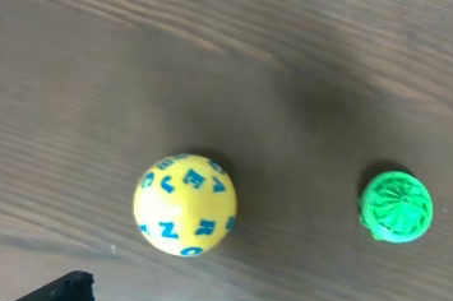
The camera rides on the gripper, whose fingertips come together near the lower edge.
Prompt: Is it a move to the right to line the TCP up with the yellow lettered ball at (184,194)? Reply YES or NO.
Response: NO

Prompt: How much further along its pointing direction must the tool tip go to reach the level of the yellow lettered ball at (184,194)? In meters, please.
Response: That'd be 0.139 meters.

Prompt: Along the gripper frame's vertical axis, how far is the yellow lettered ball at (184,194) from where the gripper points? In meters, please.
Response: Shift 0.061 meters down.

